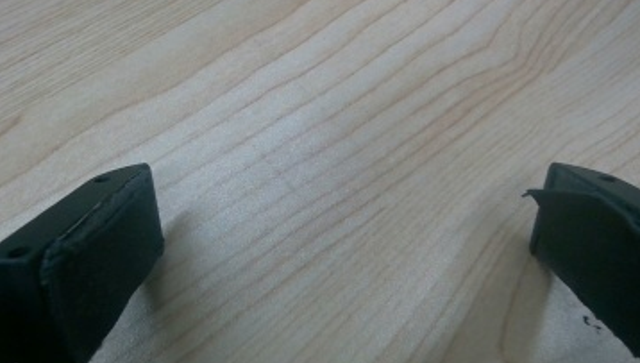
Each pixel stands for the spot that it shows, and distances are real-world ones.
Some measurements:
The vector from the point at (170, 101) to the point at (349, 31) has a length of 2.4 inches.
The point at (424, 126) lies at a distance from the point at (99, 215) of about 3.5 inches.
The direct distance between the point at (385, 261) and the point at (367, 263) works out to 0.2 inches.
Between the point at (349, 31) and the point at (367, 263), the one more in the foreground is the point at (367, 263).
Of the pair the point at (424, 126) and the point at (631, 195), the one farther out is the point at (424, 126).
